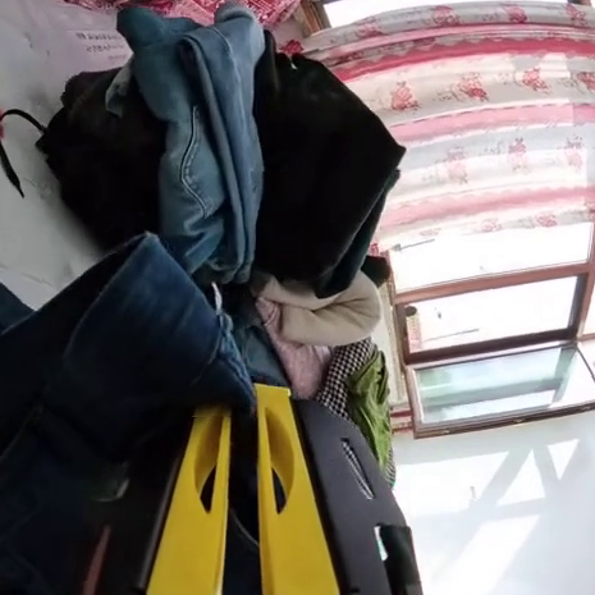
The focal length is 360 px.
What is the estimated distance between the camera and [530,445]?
7.429ft

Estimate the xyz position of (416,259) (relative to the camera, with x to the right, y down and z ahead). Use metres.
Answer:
(0.805, -0.280, 2.417)

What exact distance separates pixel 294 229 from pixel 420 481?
2581 millimetres

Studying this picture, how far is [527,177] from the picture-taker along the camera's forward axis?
5.472 ft

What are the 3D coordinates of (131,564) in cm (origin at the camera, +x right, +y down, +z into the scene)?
(-3.2, 5.0, 5.1)

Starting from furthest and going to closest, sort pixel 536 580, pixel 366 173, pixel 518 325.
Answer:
pixel 518 325, pixel 536 580, pixel 366 173

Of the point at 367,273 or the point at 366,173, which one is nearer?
the point at 366,173

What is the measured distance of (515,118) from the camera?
1.489 meters

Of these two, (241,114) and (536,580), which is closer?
(241,114)

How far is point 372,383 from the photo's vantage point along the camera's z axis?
0.750 meters

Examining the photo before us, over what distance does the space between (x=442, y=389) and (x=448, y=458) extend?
2.065 ft

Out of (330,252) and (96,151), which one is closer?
(96,151)

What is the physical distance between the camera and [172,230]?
0.396 m

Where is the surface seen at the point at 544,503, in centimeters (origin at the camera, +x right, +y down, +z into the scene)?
(181.3, 130.0, 192.7)

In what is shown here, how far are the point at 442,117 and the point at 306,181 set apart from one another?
1.456 meters

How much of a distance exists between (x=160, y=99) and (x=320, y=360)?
1.930 feet

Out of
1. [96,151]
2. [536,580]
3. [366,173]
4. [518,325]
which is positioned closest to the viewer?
[96,151]

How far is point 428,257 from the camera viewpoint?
239.3 cm

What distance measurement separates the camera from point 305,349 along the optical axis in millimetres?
712

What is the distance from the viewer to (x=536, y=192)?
5.600 ft

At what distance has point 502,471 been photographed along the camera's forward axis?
7.291ft

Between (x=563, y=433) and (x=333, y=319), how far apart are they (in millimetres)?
2650

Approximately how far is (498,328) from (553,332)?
0.517 metres
